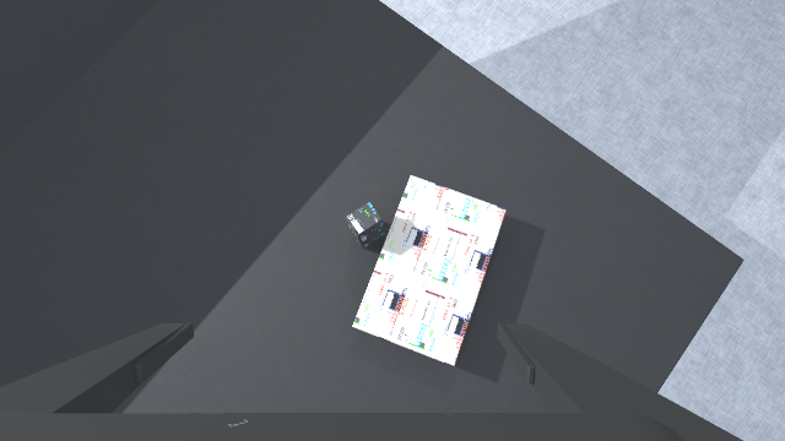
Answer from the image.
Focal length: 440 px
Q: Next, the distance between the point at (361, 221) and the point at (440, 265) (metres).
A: 0.098
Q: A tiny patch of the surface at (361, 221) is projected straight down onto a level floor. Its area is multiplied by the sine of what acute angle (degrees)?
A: 90
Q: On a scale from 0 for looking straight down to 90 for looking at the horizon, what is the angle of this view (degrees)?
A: 12
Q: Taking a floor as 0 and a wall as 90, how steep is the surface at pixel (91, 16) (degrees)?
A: 90
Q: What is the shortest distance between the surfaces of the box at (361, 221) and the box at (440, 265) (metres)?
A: 0.007
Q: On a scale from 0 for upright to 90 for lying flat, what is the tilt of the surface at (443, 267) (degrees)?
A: 90
